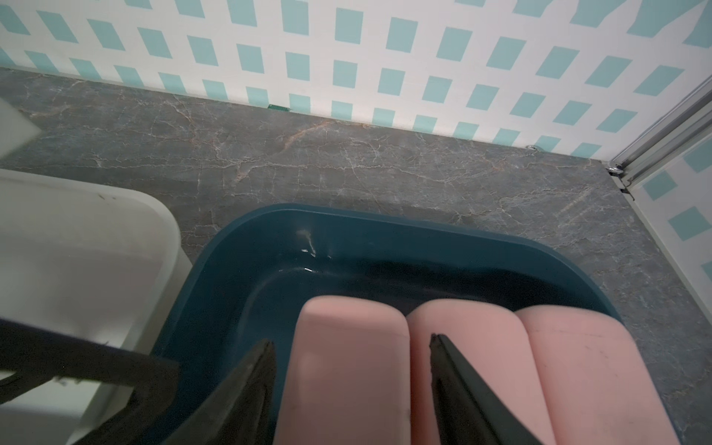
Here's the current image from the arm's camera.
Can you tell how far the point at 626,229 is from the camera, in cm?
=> roughly 27.7 cm
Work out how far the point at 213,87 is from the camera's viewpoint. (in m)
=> roughly 0.357 m
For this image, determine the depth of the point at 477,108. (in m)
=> roughly 0.344 m
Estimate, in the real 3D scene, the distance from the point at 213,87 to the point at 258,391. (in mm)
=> roughly 390 mm
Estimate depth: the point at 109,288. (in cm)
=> roughly 18.6 cm
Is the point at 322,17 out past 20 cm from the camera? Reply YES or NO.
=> YES
